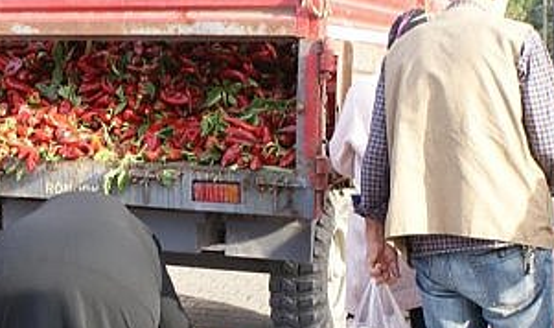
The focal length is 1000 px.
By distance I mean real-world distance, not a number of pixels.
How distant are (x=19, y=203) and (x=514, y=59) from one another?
11.9 feet

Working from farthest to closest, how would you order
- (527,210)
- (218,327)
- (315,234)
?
(218,327) > (315,234) > (527,210)

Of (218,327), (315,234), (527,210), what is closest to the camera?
(527,210)

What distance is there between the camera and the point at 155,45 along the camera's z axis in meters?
6.22

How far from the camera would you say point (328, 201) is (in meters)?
5.37

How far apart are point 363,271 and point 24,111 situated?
2.47 m

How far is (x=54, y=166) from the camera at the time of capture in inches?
223

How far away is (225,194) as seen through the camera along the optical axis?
207 inches

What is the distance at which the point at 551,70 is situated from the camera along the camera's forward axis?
10.7 ft

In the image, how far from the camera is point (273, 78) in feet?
19.7

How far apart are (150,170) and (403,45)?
2382mm

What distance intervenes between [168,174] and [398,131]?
228cm

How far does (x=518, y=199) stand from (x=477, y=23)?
0.59m

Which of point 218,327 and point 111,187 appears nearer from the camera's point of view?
point 111,187

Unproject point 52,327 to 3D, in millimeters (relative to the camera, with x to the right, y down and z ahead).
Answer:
(-760, 551, 3375)

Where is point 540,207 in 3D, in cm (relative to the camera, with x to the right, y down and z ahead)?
(86, 14, 327)

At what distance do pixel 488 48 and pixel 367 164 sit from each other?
1.98 ft

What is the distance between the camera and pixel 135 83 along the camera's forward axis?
6.12 meters

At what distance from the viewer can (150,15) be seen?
18.0 ft

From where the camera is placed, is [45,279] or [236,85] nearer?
[45,279]

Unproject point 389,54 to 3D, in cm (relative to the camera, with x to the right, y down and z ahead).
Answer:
(39, -38, 346)

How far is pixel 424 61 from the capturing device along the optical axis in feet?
10.7

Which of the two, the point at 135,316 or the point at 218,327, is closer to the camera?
the point at 135,316
